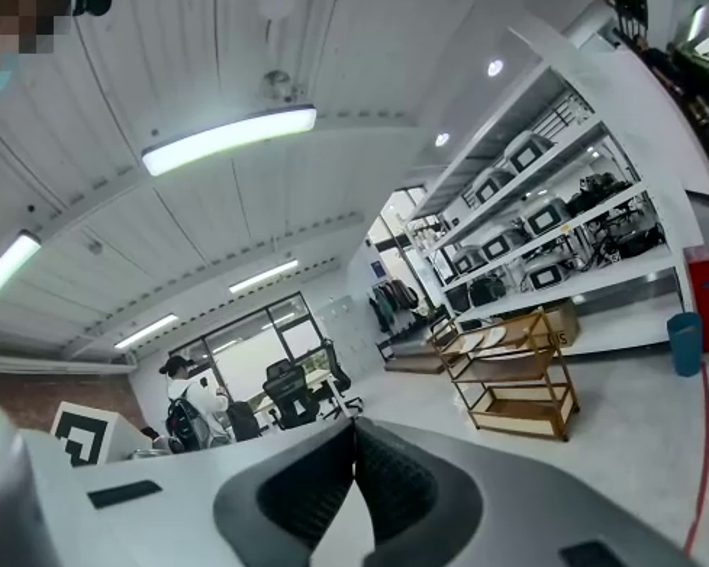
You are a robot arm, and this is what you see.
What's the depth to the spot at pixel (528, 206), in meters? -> 1.36 m
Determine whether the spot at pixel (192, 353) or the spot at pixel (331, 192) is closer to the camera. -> The spot at pixel (331, 192)
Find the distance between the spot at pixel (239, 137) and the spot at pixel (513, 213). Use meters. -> 2.35 m
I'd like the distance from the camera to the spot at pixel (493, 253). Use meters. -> 1.68 m
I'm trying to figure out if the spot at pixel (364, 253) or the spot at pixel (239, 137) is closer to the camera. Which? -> The spot at pixel (239, 137)
